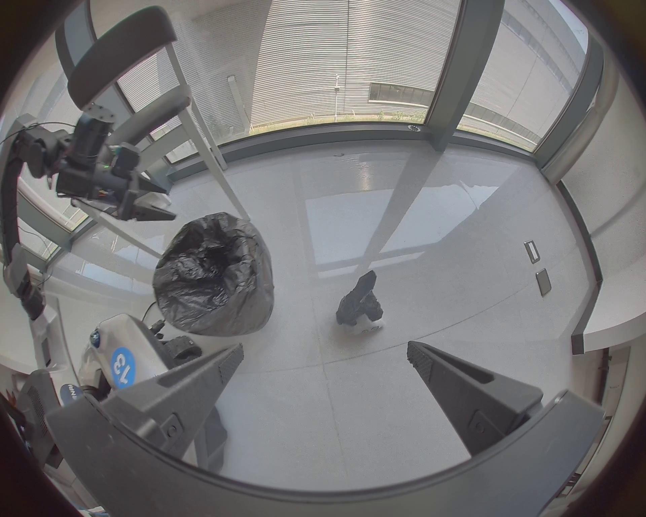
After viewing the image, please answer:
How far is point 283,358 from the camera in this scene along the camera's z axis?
42.7 centimetres

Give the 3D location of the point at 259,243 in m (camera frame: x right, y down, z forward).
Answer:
(-0.122, -0.029, 0.328)

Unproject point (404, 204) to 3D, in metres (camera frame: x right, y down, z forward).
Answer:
(0.321, -0.210, 0.621)

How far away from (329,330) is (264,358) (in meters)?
0.200

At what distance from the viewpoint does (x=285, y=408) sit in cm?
36.9

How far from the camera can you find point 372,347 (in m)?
0.436

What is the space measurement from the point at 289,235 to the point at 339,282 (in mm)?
232

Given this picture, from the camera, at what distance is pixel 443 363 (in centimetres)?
6.1

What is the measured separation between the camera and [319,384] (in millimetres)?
397

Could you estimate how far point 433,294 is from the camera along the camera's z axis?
1.606ft

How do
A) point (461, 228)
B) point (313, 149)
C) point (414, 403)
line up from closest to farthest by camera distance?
point (414, 403), point (461, 228), point (313, 149)

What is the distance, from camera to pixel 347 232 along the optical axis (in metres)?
0.581

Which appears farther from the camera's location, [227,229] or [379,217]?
[379,217]

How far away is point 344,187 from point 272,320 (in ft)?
1.779

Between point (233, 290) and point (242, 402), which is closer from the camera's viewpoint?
point (233, 290)

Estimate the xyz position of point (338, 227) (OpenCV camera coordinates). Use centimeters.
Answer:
(5.7, -10.7, 59.0)

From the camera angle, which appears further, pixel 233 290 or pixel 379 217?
pixel 379 217

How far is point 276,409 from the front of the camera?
0.366 meters

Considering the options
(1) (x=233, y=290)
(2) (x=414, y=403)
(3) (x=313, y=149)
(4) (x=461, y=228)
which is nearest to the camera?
(1) (x=233, y=290)

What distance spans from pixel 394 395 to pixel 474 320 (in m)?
0.362

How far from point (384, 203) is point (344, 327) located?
0.466m

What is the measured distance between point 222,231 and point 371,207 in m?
0.502

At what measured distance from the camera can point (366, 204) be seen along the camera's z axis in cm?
62.2
